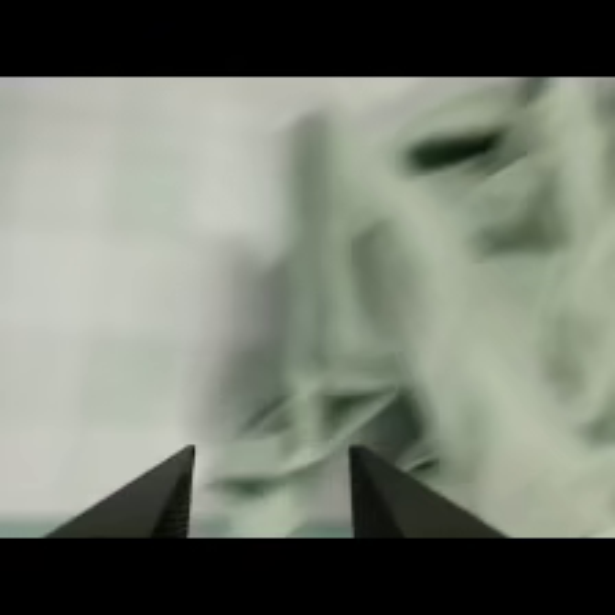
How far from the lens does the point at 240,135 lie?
300 millimetres

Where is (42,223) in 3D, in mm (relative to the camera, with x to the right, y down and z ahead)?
(-101, -53, 285)

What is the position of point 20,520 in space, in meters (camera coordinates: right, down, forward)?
(-0.112, 0.082, 0.288)

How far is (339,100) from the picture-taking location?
310mm

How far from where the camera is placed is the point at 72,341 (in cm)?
28.9

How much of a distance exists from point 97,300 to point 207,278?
5.2 centimetres

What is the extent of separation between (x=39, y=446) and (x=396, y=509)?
19.4cm

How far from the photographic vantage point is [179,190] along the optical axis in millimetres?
295

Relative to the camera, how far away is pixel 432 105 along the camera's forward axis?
31.9 cm

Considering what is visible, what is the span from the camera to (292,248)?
306 mm

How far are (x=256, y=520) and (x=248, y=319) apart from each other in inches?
3.86

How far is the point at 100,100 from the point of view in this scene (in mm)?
288

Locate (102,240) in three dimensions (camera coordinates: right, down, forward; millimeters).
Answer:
(-75, -47, 289)

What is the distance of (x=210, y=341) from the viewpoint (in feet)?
0.98

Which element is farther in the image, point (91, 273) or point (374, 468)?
point (91, 273)

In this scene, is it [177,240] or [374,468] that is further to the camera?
[177,240]

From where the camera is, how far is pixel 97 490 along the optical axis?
0.965ft

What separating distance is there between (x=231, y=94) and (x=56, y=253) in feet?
0.37

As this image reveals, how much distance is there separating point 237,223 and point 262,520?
14.4 cm

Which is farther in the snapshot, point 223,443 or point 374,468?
point 223,443

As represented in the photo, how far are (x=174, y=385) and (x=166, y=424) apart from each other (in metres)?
0.02
